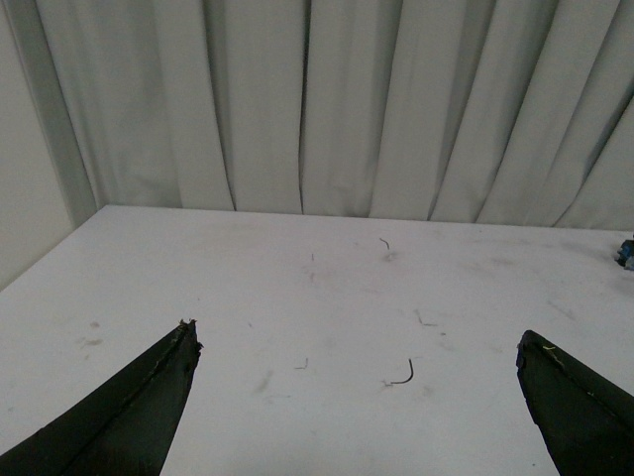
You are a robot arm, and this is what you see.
Q1. Compute the depth of the point at <195, 217> in camera coordinates.
(A) 317 millimetres (B) 693 millimetres (C) 468 millimetres
A1. B

Q2. Is the point at <337, 310> in front of the point at <226, 108>, as seen from the camera?
(A) Yes (B) No
A2. A

Q3. What's the depth of the point at <556, 110> in this frame?
(A) 2710 millimetres (B) 568 millimetres (C) 1240 millimetres (D) 5922 millimetres
A3. B

Q4. Is the point at <555, 215> nearer the camera than the point at <124, 301>, or is it the reverse?
(A) the point at <124, 301> (B) the point at <555, 215>
A4. A

Q5. Roughly how far is the point at <337, 310> from the point at <226, 108> in the actual scene?
(A) 351 millimetres (B) 40 millimetres (C) 83 millimetres (D) 171 millimetres
A5. A

Q6. At what distance from the camera does the point at <286, 186> appear?
(A) 1437 millimetres (B) 680 millimetres
A6. B

Q7. distance from the point at <195, 217> to the point at <555, 215>?
(A) 426 millimetres (B) 635 millimetres
A7. B

